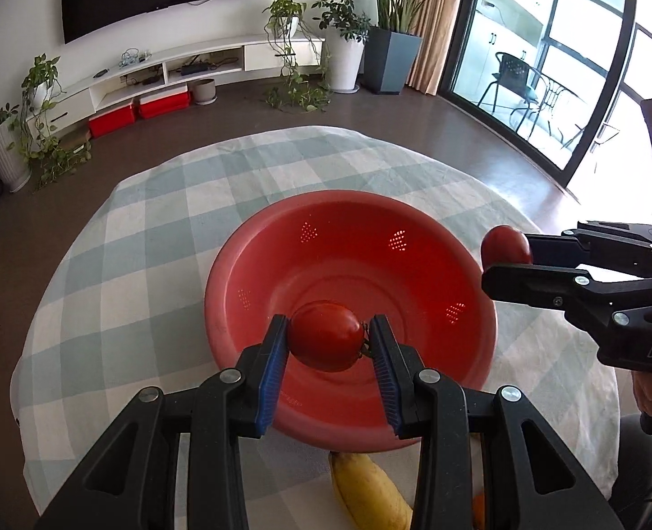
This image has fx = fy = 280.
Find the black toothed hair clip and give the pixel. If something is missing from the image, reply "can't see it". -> can't see it
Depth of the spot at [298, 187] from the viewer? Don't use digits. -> three hundred thirty-six millimetres
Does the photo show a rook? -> no
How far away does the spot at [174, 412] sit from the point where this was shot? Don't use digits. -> sixty-five millimetres
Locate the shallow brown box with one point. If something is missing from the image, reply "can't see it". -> can't see it
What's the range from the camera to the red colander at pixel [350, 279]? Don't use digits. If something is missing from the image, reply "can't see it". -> two hundred fifty-five millimetres
